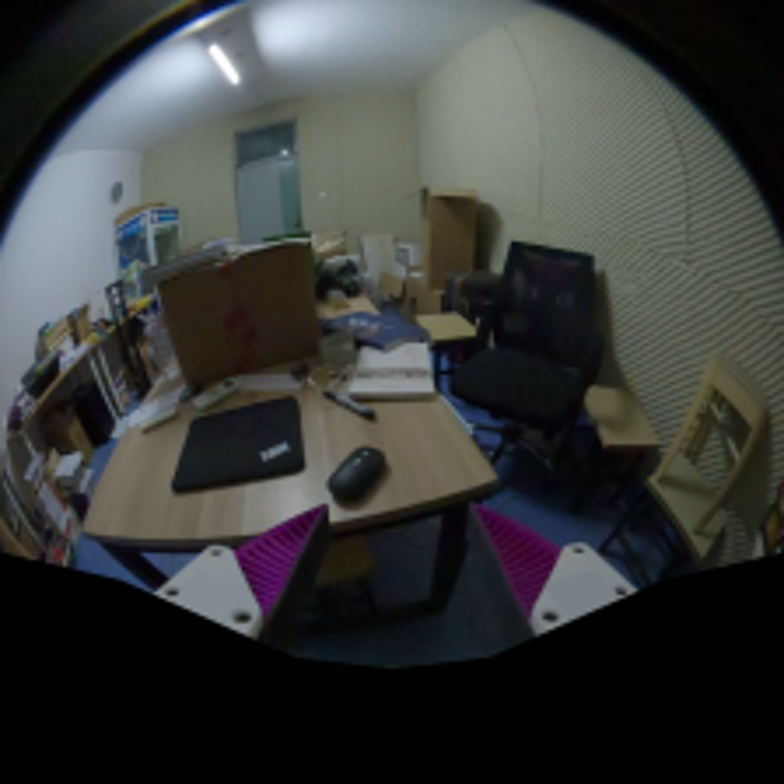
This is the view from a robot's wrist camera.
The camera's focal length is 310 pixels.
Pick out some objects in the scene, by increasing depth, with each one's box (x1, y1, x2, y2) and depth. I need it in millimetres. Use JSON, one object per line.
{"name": "black computer mouse", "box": [326, 448, 385, 500], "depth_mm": 417}
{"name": "black laptop", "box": [172, 396, 304, 494], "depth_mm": 510}
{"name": "open book", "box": [346, 343, 434, 399], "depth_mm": 675}
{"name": "tall cardboard box", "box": [158, 242, 318, 385], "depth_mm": 693}
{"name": "wooden stool", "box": [584, 385, 662, 504], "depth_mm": 872}
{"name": "black office chair", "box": [452, 242, 602, 469], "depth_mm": 1311}
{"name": "wooden stool", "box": [416, 312, 476, 388], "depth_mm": 1739}
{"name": "tall cardboard box", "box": [420, 189, 476, 290], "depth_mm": 1967}

